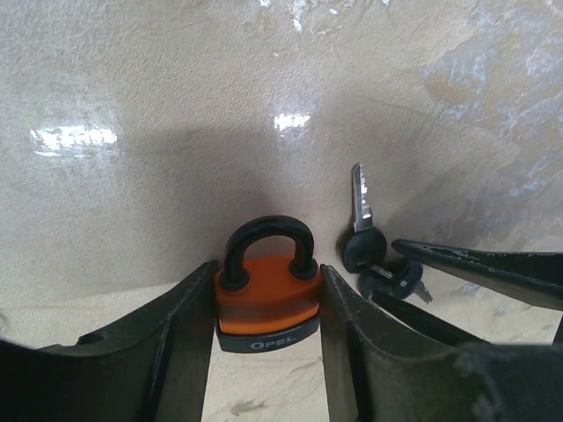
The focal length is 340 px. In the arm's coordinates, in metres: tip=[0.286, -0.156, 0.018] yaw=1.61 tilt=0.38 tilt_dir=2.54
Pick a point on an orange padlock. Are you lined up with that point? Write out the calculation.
Orange padlock: at (266, 296)
Spot straight below the gripper: (268, 270)
Offset right in the picture: about -0.006 m
Offset up in the picture: about 0.009 m, ignoring height (the point only appears below the landing spot because of the viewpoint)
Picture right, in the arm's axes = (cos(yaw), sin(yaw)) = (cos(1.61), sin(1.61)) = (-0.039, 0.999)
Picture up, in the arm's axes = (-sin(yaw), cos(yaw)) = (-0.999, -0.039)
Move = offset right * picture right + offset up * picture up = -0.006 * (-0.039, 0.999) + 0.009 * (-0.999, -0.039) = (-0.009, -0.006) m
Goal = tip + move = (0.286, -0.156) + (-0.009, -0.006) = (0.277, -0.162) m
Distance to move = sqrt((-0.009)^2 + (-0.006)^2) = 0.011 m
Lined up (within 0.02 m)? 0.011 < 0.02, so yes
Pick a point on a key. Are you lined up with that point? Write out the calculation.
Key: at (364, 242)
Spot straight below the gripper: (268, 270)
Offset right in the picture: about 0.047 m
Offset up in the picture: about 0.004 m
Picture right, in the arm's axes = (cos(yaw), sin(yaw)) = (cos(1.61), sin(1.61)) = (-0.039, 0.999)
Picture up, in the arm's axes = (-sin(yaw), cos(yaw)) = (-0.999, -0.039)
Move = offset right * picture right + offset up * picture up = 0.047 * (-0.039, 0.999) + 0.004 * (-0.999, -0.039) = (-0.006, 0.047) m
Goal = tip + move = (0.286, -0.156) + (-0.006, 0.047) = (0.280, -0.109) m
Distance to move = sqrt((-0.006)^2 + 0.047^2) = 0.047 m
Lined up (within 0.02 m)? 0.047 >= 0.02, so no
